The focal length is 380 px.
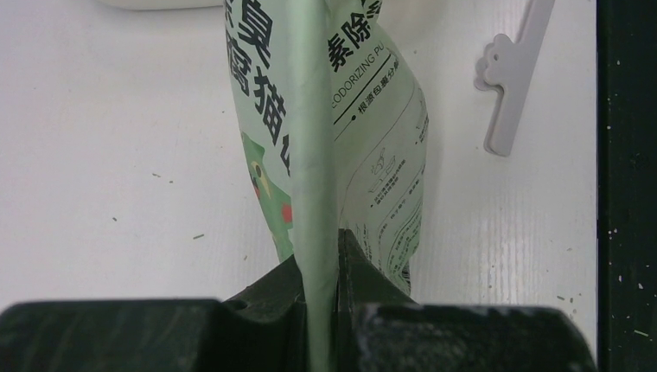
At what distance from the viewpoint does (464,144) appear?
322 mm

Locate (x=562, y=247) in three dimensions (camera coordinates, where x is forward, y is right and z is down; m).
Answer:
(0.294, 0.191, 0.051)

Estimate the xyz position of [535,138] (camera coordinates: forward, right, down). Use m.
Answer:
(0.311, 0.177, -0.040)

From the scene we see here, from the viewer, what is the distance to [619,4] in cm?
31.2

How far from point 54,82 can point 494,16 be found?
46.0cm

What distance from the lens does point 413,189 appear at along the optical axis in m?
0.234

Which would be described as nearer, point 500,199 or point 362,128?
point 362,128

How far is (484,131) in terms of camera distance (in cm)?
32.1

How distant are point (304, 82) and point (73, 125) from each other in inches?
16.15

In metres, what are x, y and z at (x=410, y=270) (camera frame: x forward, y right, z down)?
(0.317, 0.070, 0.072)

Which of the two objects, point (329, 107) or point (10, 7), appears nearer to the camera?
point (329, 107)

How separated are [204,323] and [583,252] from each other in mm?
340

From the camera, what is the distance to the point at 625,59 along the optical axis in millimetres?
305

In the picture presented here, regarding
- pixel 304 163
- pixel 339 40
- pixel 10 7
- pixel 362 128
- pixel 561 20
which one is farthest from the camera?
pixel 10 7

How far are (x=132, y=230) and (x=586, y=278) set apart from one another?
41.1 centimetres

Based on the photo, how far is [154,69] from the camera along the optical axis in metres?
0.399

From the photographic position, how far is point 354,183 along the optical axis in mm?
179

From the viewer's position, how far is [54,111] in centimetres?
41.7

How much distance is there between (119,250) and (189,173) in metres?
0.103

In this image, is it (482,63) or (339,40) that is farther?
(482,63)

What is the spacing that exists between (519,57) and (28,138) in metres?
0.502

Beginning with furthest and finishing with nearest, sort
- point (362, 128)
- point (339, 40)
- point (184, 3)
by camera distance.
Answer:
point (184, 3), point (362, 128), point (339, 40)

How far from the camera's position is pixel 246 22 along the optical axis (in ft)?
0.492
